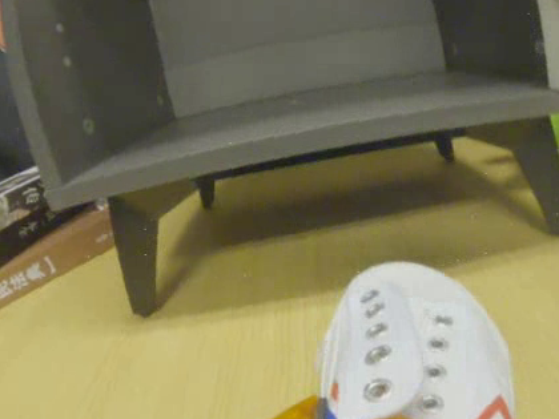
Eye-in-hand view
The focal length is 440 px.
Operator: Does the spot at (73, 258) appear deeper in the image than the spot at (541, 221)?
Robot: yes
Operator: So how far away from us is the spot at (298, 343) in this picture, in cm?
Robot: Estimated at 28.6 centimetres.
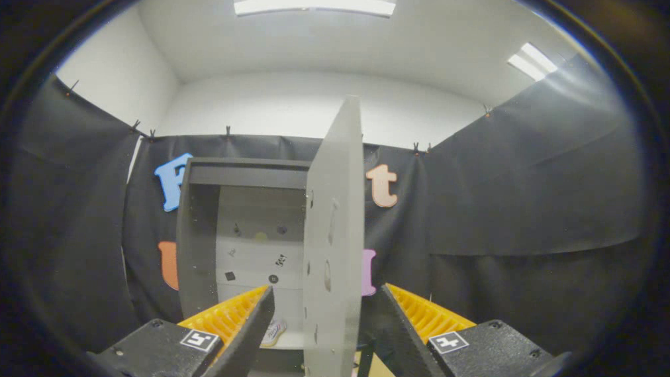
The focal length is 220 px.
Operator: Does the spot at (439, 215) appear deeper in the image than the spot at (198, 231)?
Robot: yes
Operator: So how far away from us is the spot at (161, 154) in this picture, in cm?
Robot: Estimated at 99.9 centimetres.
